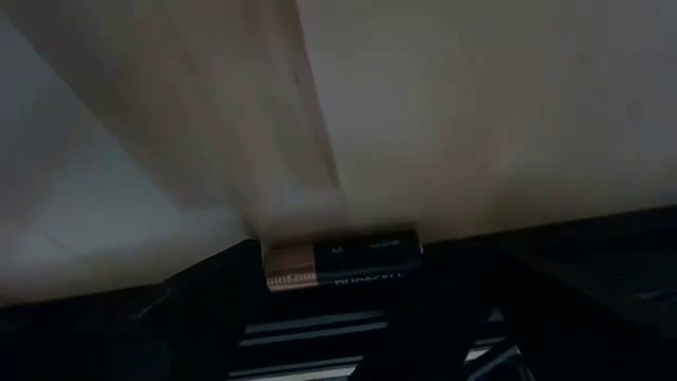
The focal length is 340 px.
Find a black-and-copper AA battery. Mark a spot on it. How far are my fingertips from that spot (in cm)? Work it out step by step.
Where the fingertips would meet: at (374, 251), depth ≈ 10.9 cm
Black-and-copper AA battery: at (374, 258), depth ≈ 10.2 cm
Forward = object depth - fingertip depth = 10.2 - 10.9 = -0.7 cm
Right of the fingertips ≈ 0.0 cm
Down from the fingertips ≈ 0.1 cm
Distance = √(forward² + right² + down²) = √((-0.7)² + 0.0² + 0.1²) = 0.7 cm
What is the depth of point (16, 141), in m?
0.074
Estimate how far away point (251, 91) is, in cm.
6.8
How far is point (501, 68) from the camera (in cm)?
6.7
